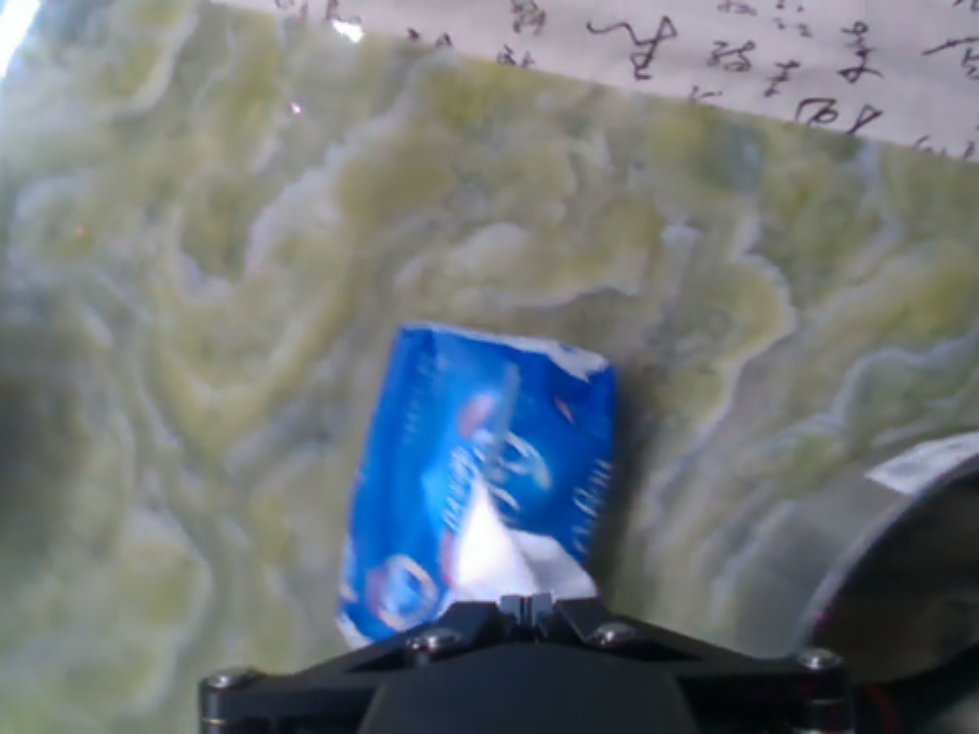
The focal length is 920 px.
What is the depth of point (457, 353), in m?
0.388
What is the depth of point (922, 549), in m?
0.431
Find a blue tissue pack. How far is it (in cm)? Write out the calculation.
Pixel: (492, 410)
Edges: (357, 477), (599, 514)
Size in pixels = √((599 - 357)² + (514 - 477)²) = 245 px
Physical size ≈ 10.8 cm
Depth = focal length · physical size / size in pixels = 920 · 10.8 / 245 = 40.6 cm
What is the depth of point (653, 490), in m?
0.437
